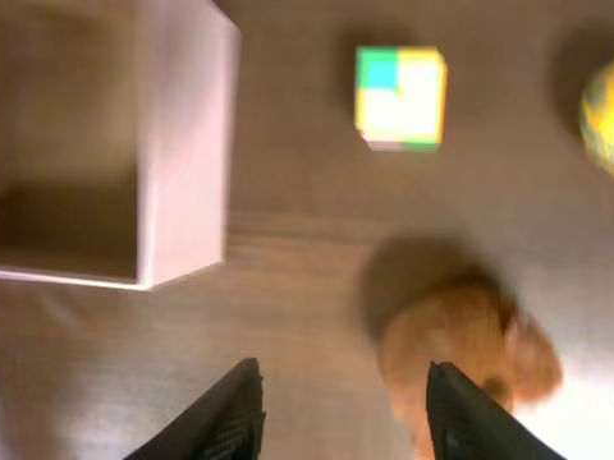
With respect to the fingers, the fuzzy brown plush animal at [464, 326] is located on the right.
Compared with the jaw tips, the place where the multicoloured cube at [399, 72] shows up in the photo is higher.
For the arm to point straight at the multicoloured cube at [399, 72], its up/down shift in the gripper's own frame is 5.3 cm up.
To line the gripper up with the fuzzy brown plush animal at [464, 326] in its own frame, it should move 7.2 cm to the right and 9.3 cm down.
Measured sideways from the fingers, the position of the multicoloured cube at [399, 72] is 3.0 cm to the right.
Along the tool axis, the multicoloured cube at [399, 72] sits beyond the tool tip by 20.6 cm.
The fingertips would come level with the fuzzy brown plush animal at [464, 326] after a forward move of 14.0 cm.
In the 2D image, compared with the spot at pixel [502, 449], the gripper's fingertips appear higher.
